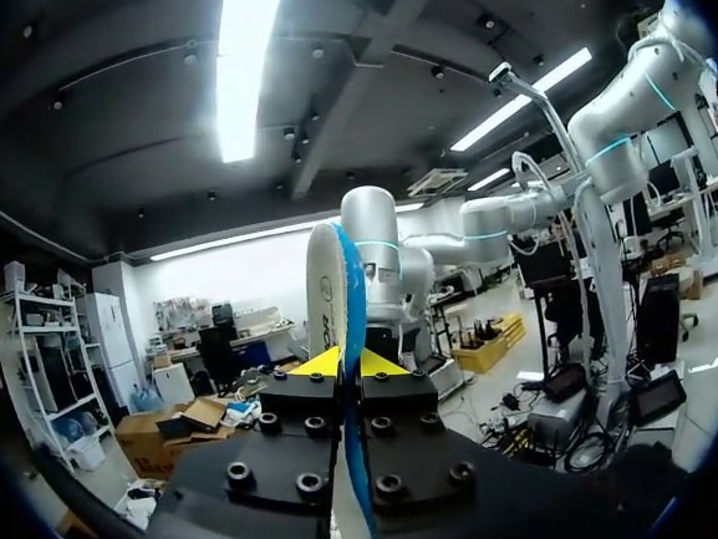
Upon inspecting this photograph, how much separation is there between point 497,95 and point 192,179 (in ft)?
16.483

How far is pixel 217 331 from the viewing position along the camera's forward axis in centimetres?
309.1

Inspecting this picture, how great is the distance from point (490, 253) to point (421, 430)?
63.5 cm

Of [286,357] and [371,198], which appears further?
[286,357]

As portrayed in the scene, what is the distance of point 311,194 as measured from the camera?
190.47 inches

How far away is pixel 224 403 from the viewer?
4.722 ft

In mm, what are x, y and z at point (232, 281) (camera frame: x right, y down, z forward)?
(-2343, 255, 4475)

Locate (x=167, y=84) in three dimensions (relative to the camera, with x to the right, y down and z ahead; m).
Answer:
(-1.860, -1.771, 1.545)

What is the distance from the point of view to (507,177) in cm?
573.9

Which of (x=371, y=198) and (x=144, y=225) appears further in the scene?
(x=144, y=225)

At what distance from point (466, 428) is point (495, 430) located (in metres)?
0.235

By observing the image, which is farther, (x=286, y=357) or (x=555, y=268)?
(x=286, y=357)

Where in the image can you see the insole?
(346, 321)

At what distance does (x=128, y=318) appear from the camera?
10.141 ft

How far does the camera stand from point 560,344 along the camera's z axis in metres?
1.485

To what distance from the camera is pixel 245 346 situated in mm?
3923

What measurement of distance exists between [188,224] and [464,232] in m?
4.733

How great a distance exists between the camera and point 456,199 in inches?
250.95
